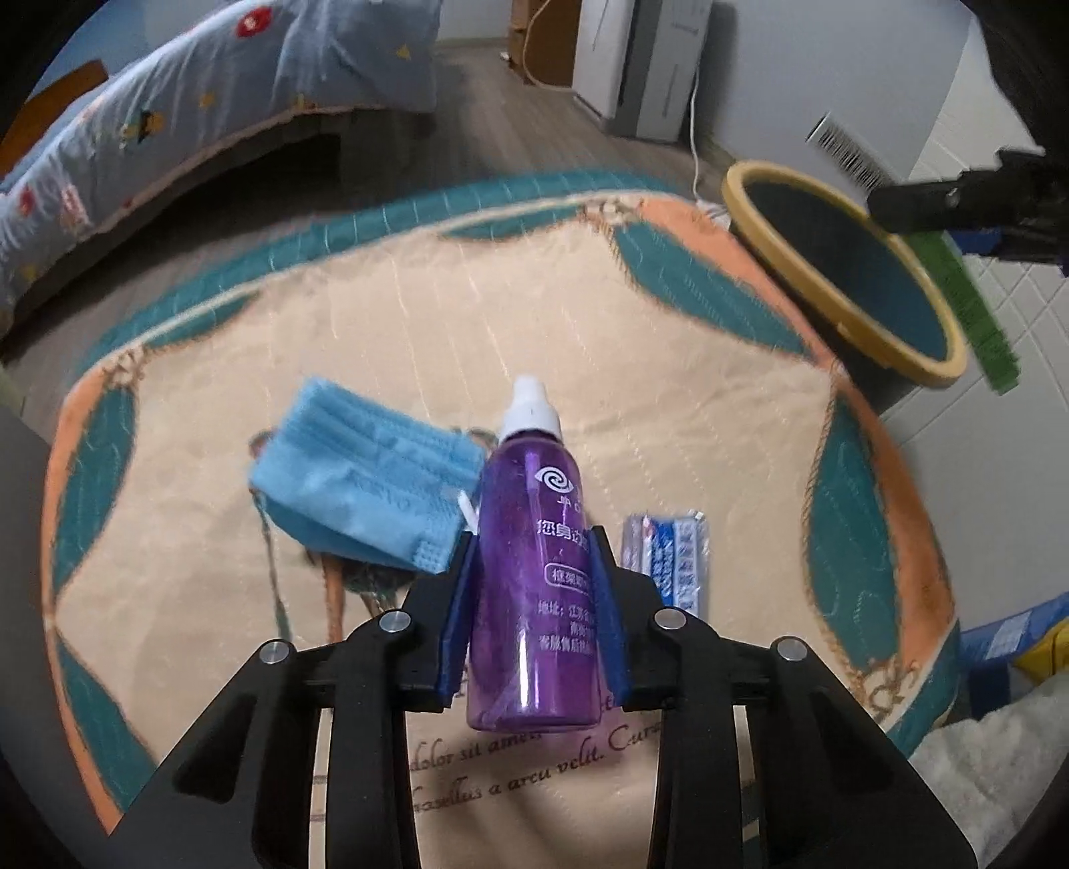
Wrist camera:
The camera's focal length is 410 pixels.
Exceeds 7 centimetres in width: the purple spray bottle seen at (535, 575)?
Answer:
no
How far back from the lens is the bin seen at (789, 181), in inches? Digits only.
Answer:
11.1
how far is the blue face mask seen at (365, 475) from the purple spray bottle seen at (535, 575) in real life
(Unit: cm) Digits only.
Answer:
6.9
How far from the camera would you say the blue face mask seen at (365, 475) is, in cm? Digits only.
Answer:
12.7
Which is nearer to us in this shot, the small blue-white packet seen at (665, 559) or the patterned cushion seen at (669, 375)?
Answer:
small blue-white packet
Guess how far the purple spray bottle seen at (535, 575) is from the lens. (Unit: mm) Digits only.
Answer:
92
